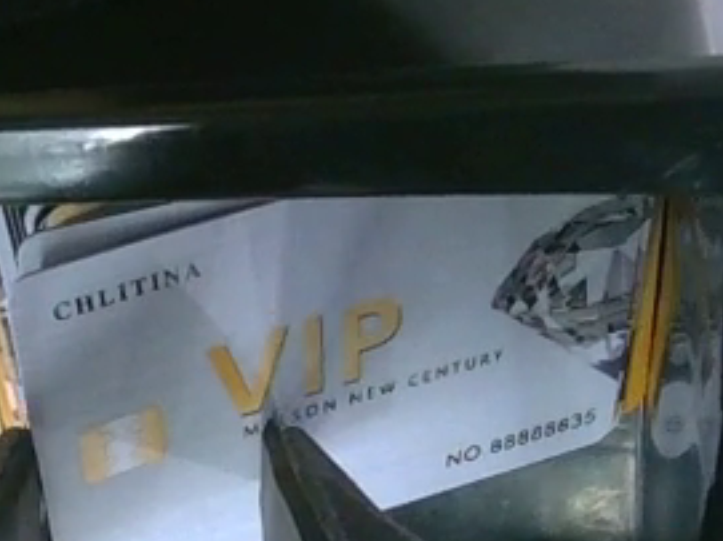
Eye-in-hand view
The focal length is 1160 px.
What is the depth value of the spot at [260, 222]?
13.1 centimeters
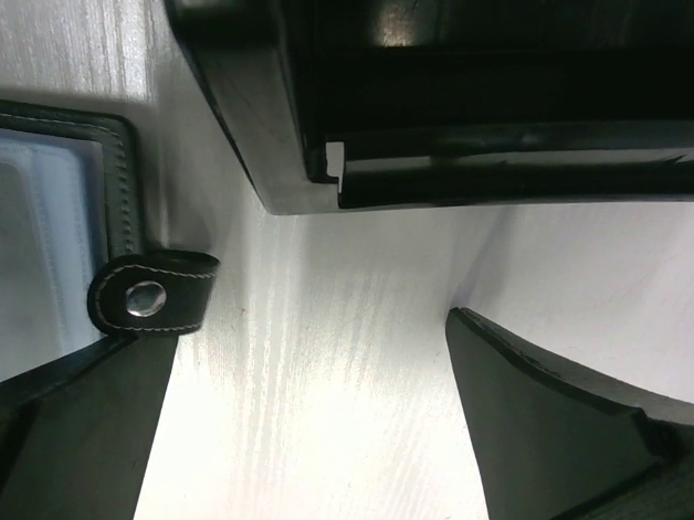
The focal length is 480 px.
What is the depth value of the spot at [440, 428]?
18.5 centimeters
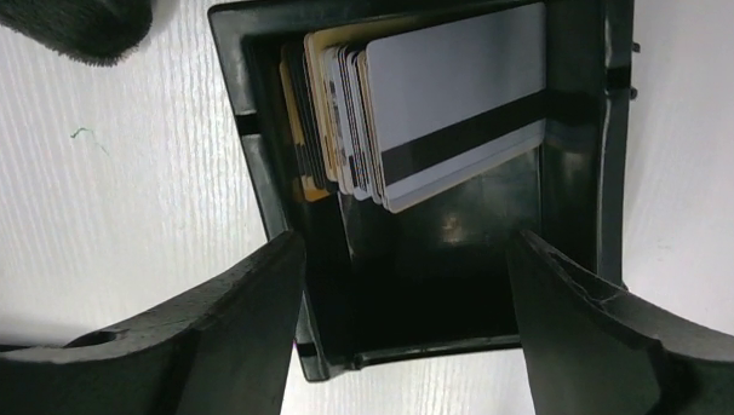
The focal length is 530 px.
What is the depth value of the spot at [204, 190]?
26.0 centimeters
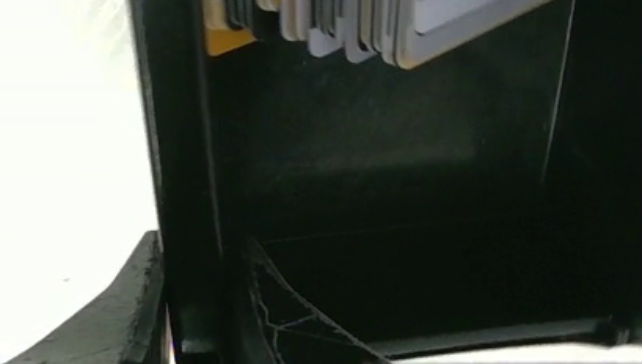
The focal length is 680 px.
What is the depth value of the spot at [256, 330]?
9.0 centimeters
